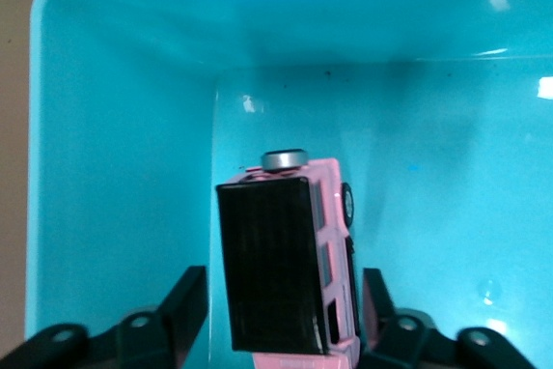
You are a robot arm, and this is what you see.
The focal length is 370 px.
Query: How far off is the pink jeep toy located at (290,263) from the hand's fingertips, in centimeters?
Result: 2.9 cm
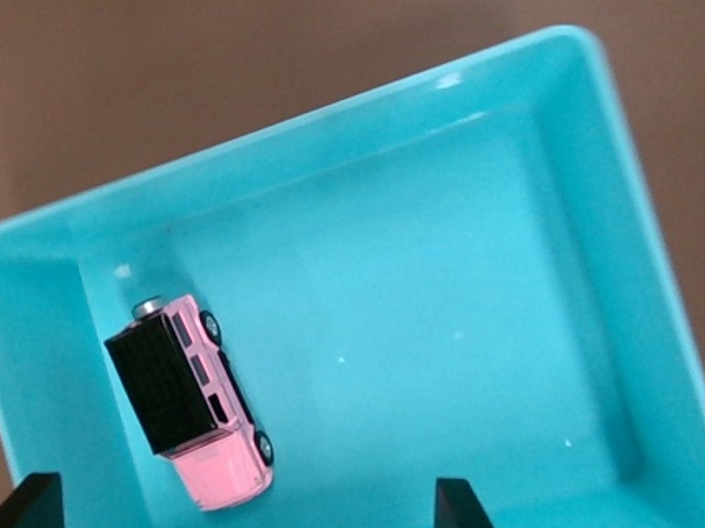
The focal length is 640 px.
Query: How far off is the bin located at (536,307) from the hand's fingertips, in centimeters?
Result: 23.9 cm
